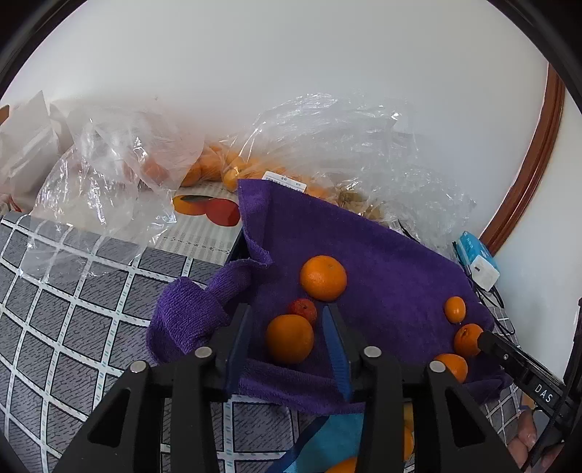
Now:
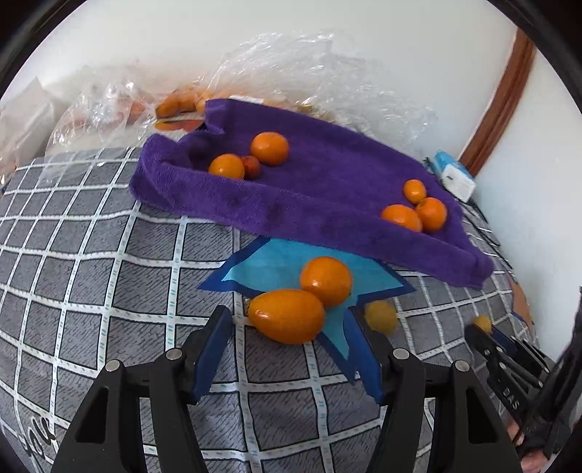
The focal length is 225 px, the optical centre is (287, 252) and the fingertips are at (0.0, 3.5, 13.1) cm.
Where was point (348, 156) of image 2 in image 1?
[394, 267]
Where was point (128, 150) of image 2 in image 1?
[137, 253]
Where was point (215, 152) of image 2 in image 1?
[259, 288]
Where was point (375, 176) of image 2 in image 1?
[420, 292]
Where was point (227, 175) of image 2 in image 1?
[290, 357]
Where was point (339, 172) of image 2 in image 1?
[390, 298]
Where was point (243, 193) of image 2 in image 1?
[308, 384]
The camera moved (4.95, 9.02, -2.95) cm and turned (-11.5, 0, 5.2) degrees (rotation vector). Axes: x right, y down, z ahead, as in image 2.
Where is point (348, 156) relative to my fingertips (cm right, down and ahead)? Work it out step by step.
Same point in image 1: (394, 267)
Lens distortion: too large to triangulate
Estimated depth ≈ 29.5 cm
Right of the camera ≈ 8.8 cm
Down from the camera ≈ -13.9 cm
Offset = (right, down, depth) - fingertips = (8.8, -13.9, 29.5) - (0.0, 3.5, 13.1) = (8.8, -17.4, 16.4) cm
If I closed now, would that point be between the fingertips? no
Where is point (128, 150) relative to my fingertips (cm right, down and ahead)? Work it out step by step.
Same point in image 1: (137, 253)
Lens distortion: too large to triangulate
Estimated depth ≈ 17.9 cm
Right of the camera ≈ -17.2 cm
Down from the camera ≈ -11.0 cm
Offset = (right, down, depth) - fingertips = (-17.2, -11.0, 17.9) - (0.0, 3.5, 13.1) = (-17.2, -14.5, 4.8) cm
If I closed now, would that point be between the fingertips? no
